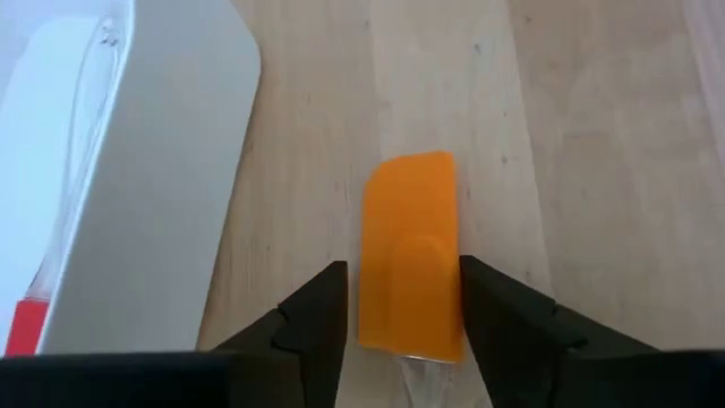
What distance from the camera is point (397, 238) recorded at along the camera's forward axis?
0.332 feet

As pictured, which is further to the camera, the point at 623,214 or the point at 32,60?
the point at 32,60

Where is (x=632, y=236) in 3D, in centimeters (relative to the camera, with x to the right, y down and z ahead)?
(6.9, 0.7, 9.3)

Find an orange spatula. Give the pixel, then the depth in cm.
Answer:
(410, 261), 9.8 cm

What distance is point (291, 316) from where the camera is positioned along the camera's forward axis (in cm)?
7.0

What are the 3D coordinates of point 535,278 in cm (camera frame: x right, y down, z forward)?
(4.5, 1.9, 9.7)

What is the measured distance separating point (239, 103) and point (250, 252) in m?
0.048

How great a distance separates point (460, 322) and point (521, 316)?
29 millimetres

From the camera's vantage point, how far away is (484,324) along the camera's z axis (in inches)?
3.41

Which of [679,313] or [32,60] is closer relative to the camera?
[679,313]

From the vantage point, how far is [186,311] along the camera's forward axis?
0.368ft

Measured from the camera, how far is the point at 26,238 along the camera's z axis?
13.3cm

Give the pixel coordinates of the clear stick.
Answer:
(426,384)

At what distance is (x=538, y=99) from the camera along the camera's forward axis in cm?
10.2

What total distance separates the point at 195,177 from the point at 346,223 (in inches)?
1.83

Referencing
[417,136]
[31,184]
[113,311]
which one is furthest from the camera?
[31,184]

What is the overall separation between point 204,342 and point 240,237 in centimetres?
3.6

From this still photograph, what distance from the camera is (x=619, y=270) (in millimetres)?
93

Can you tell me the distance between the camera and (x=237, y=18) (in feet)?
0.380
